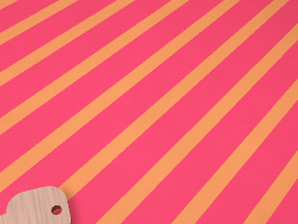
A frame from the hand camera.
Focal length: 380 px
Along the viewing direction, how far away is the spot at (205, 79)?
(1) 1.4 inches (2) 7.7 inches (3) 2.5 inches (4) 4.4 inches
2
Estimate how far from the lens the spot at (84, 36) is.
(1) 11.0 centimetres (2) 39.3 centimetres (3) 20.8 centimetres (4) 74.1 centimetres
3
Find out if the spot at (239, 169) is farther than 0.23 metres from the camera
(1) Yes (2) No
2
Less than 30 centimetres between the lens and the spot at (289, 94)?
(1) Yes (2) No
1
